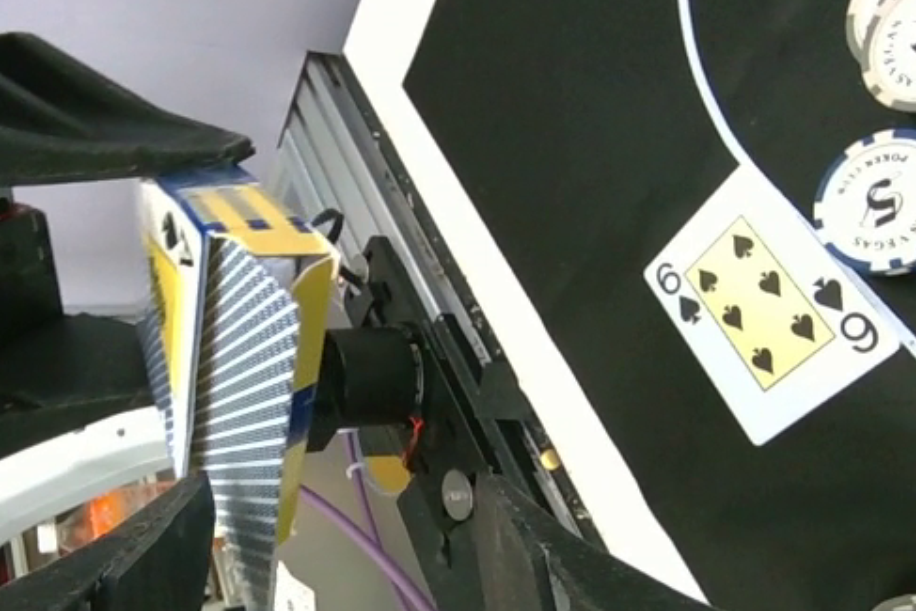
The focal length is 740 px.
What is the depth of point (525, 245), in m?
0.39
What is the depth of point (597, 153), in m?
0.34
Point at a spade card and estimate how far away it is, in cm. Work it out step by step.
Location: (758, 301)
Edges: (691, 221), (831, 398)
Size in pixels = √((831 − 691)² + (398 − 221)²) = 226 px
Actual size ≈ 8.8 cm
Depth = focal length × actual size / size in pixels = 740 × 8.8 / 226 = 28.8 cm
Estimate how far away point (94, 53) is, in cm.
54.3
